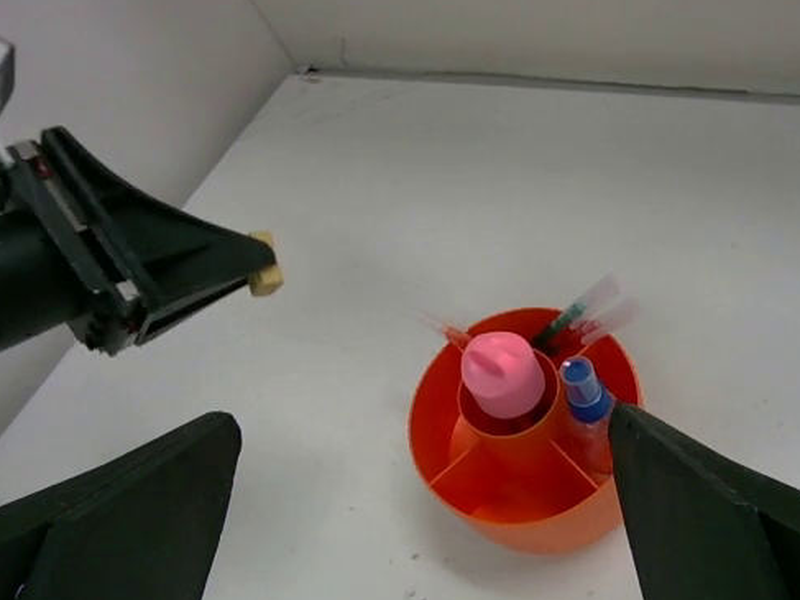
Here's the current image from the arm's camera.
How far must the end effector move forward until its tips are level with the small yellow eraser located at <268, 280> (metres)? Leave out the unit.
0.174
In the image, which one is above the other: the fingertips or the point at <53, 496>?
the fingertips
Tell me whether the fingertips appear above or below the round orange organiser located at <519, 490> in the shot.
above
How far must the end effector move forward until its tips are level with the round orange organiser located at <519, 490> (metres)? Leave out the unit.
0.122
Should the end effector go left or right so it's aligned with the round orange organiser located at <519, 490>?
right
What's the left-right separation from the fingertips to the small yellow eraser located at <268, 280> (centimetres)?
9.1 to the left
